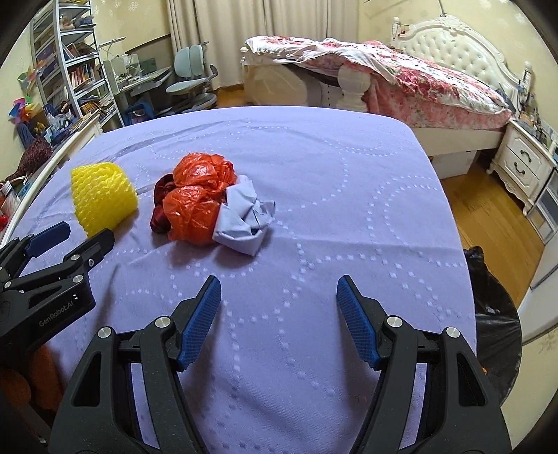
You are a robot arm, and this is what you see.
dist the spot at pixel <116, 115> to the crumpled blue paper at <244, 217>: 205.5 centimetres
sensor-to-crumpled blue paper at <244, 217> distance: 14.5 centimetres
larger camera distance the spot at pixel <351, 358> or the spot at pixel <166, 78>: the spot at pixel <166, 78>
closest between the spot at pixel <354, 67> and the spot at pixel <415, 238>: the spot at pixel <415, 238>
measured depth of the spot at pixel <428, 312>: 10.2 centimetres
